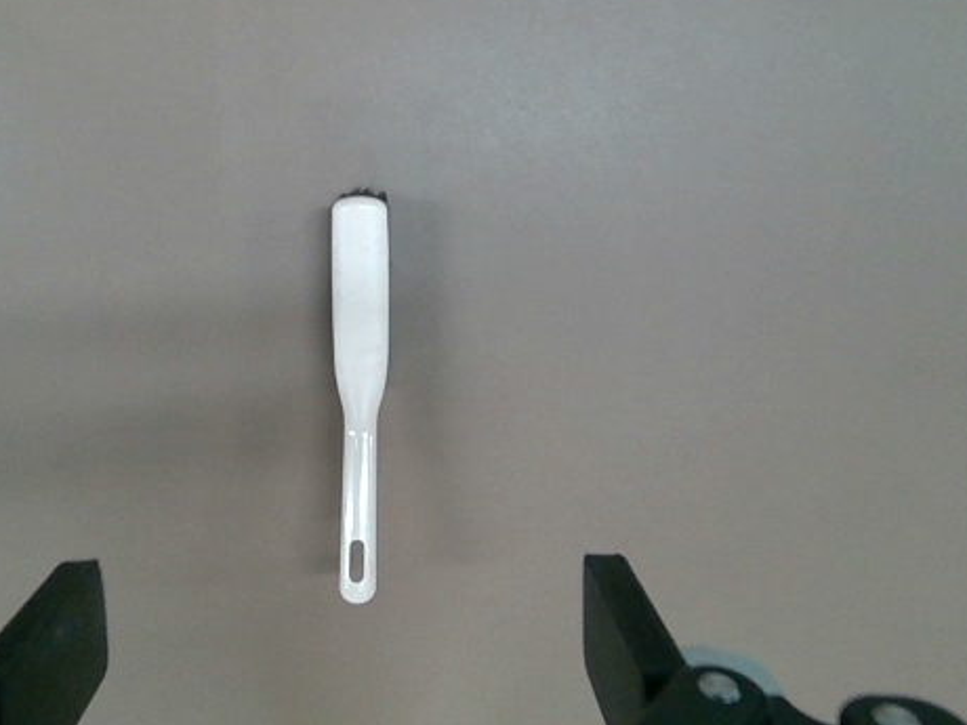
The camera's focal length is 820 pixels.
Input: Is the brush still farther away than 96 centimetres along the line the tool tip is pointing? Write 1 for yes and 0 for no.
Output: 0
